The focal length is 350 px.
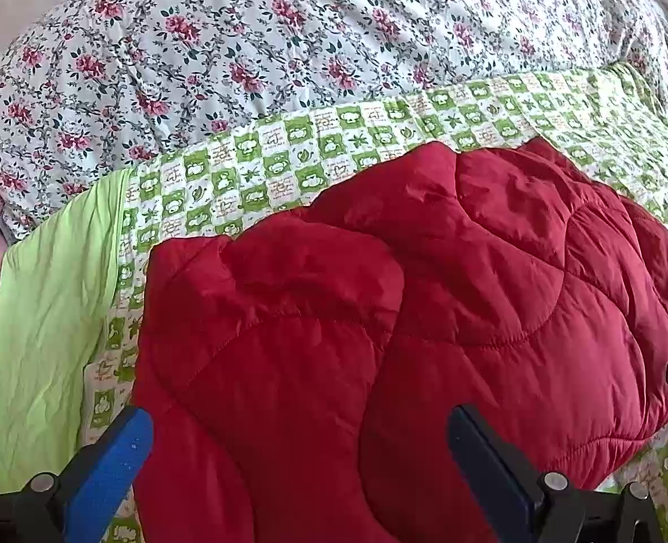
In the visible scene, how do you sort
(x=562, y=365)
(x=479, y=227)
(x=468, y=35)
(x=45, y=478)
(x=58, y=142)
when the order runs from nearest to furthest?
(x=45, y=478) < (x=562, y=365) < (x=479, y=227) < (x=58, y=142) < (x=468, y=35)

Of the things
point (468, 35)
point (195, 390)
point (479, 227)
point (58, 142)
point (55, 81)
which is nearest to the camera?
point (195, 390)

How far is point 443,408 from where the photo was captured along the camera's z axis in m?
0.162

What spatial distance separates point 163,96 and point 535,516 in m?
0.575

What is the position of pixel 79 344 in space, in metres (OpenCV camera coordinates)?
(-0.319, 0.086, 0.349)

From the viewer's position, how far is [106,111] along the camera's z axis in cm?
41.0

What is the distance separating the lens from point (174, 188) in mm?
475

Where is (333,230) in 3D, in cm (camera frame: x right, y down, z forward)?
(0.0, -3.2, 27.5)

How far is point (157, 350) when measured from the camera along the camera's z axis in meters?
0.231

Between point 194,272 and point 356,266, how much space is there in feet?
0.420

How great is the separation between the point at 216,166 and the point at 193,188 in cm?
4.7

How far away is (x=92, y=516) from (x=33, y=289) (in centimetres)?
57.6

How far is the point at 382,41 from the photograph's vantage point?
465 millimetres

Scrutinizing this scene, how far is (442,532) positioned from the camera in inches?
5.22

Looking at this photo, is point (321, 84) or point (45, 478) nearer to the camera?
point (45, 478)

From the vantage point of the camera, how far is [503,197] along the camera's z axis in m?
0.257

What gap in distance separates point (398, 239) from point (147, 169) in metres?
0.430

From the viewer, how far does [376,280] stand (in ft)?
0.730

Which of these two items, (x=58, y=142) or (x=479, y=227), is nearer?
(x=479, y=227)

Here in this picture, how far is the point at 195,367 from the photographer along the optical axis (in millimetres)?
209

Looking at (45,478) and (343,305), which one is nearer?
(45,478)

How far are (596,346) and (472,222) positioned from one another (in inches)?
4.79

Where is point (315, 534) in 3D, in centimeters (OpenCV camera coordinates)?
(-0.6, 13.1, 13.9)
